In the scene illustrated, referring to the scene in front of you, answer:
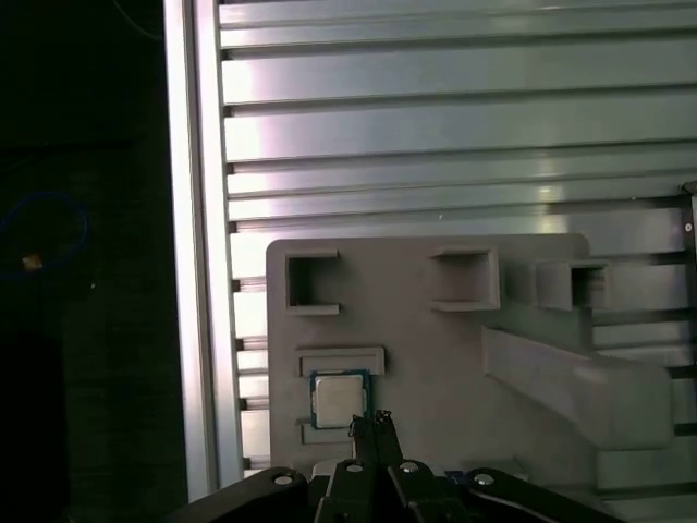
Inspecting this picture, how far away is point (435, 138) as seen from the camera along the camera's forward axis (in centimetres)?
29.7

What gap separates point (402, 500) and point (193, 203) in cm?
24.7

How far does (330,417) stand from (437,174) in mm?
176

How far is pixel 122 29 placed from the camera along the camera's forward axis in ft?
3.770

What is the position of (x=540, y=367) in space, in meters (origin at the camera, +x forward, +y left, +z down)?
(0.205, -0.092, 0.048)

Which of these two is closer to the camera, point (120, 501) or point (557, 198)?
point (557, 198)

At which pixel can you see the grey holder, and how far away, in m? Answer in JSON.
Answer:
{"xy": [436, 365], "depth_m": 0.286}

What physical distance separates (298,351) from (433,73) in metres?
0.211

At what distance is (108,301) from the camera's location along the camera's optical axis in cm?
113.0

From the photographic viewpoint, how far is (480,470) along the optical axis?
11.2cm

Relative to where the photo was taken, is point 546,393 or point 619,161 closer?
point 546,393

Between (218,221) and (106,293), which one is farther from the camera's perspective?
(106,293)

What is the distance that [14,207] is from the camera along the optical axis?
1132 millimetres

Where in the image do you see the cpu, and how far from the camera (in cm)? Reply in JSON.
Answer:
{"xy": [339, 400], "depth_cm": 27.0}

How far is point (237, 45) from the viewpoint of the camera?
297 millimetres

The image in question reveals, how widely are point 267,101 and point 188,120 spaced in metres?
0.055

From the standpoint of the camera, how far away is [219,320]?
0.291 meters

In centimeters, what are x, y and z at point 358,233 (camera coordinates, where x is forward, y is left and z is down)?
(29.5, -0.7, -2.3)

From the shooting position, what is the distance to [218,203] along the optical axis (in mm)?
293
